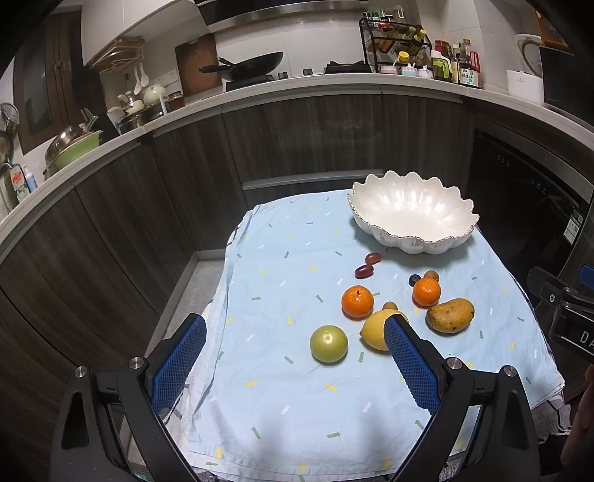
(1) Width across the green round fruit at (328, 344), please. I need it in inches.
Solution: 1.8
(2) Find the distance between the lemon at (375, 330) and the camera. I need it in inches.
Solution: 9.9
(3) Estimate depth: the green round fruit at (328, 344). I need it in inches.
Solution: 9.9
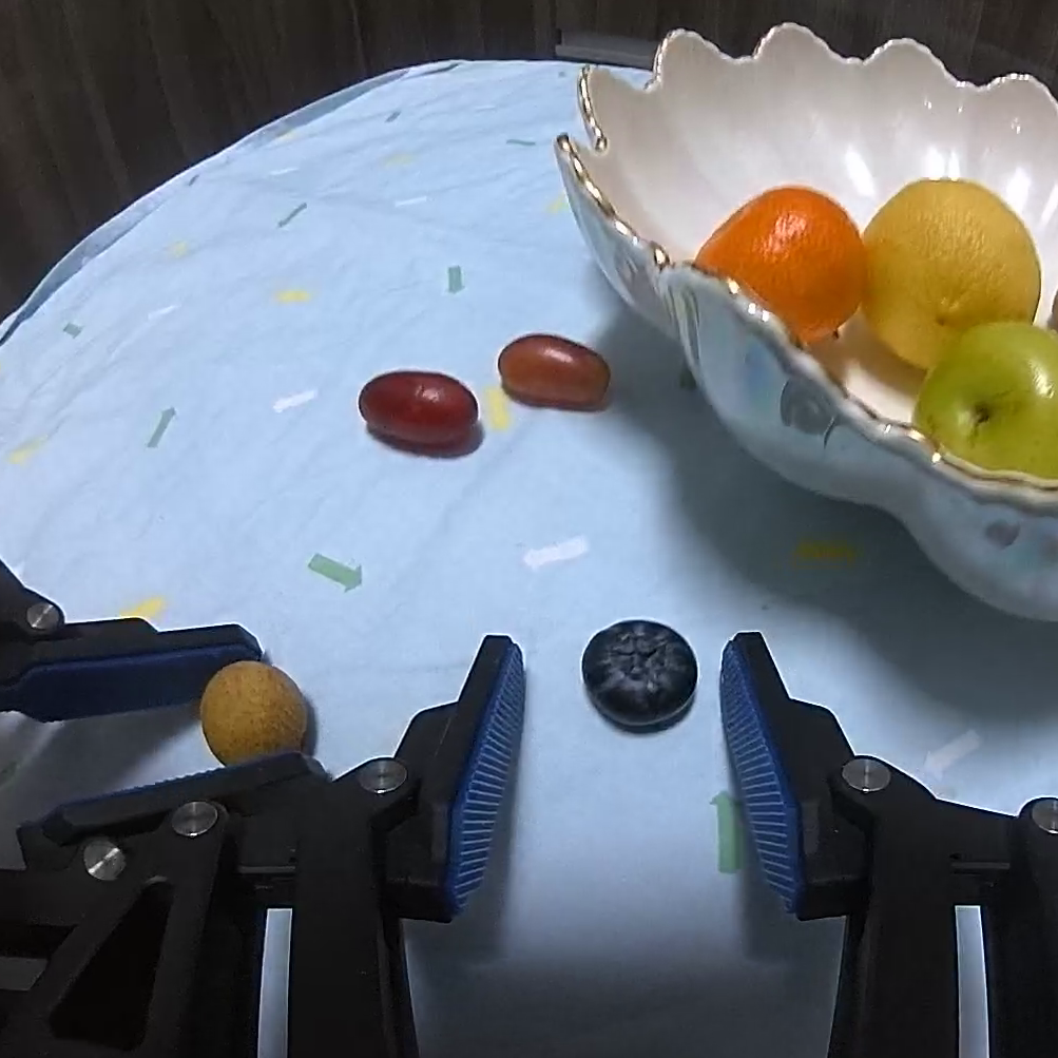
(4) Width across the matte blueberry at (640, 674), please. I need it in inches.
Solution: 0.9
(5) Find the distance between the matte blueberry at (640, 674) and the camera. I need it in inches.
Solution: 4.6
(6) Estimate depth: the scalloped ceramic bowl at (1012, 558). I need it in inches.
Solution: 3.4
